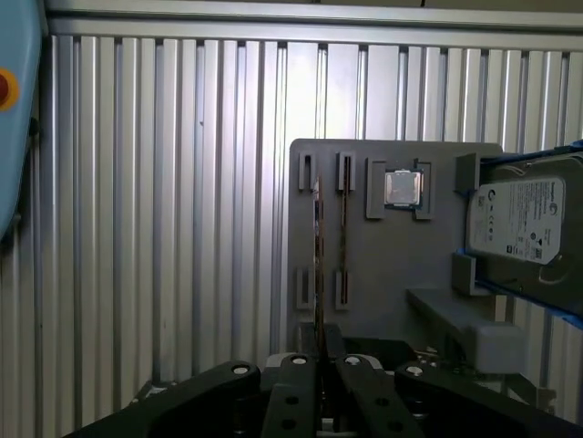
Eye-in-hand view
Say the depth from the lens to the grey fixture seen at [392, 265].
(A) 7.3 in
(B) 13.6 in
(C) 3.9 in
B

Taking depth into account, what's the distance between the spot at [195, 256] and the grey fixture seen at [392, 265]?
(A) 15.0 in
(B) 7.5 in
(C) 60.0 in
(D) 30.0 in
B

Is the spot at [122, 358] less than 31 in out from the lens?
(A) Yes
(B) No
A

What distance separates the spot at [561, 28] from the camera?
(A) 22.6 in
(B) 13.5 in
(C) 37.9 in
B

